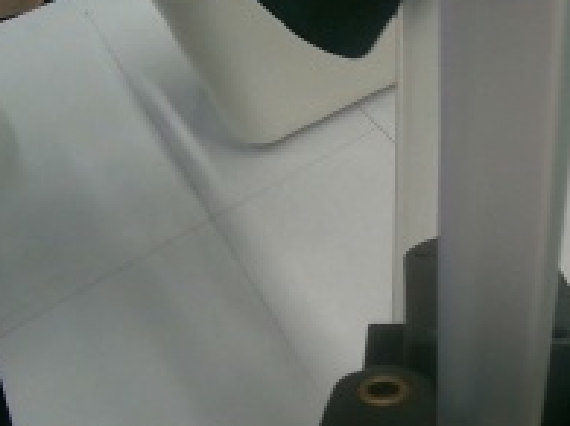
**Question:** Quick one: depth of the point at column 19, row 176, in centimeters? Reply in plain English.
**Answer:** The point at column 19, row 176 sits 36.8 cm from the camera.

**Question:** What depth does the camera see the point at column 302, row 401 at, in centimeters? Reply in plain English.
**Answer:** The point at column 302, row 401 lies at roughly 23.8 cm from the camera.

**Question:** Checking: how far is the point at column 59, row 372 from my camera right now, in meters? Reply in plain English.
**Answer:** The point at column 59, row 372 is at a depth of 0.281 m.

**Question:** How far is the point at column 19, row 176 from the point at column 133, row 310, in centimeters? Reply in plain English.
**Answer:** Taking depth into account, the point at column 19, row 176 and the point at column 133, row 310 are 12.2 cm apart.

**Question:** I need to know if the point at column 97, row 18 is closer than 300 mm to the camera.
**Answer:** Nope

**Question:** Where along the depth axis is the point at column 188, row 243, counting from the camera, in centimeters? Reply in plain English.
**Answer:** The point at column 188, row 243 lies at roughly 30.5 cm from the camera.

